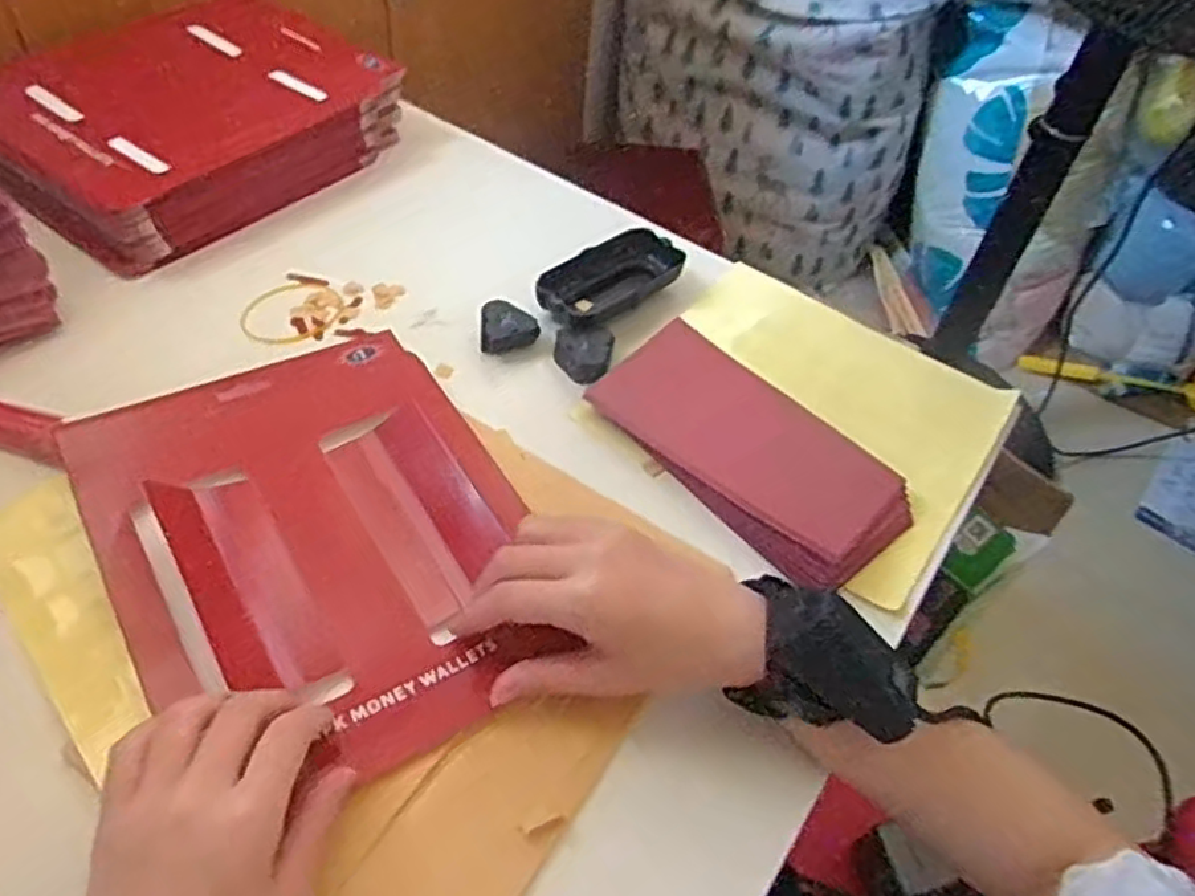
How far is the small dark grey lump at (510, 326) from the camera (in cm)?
56.3
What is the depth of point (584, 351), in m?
0.548
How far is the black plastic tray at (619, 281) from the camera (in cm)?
59.4
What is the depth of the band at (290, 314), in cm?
56.3
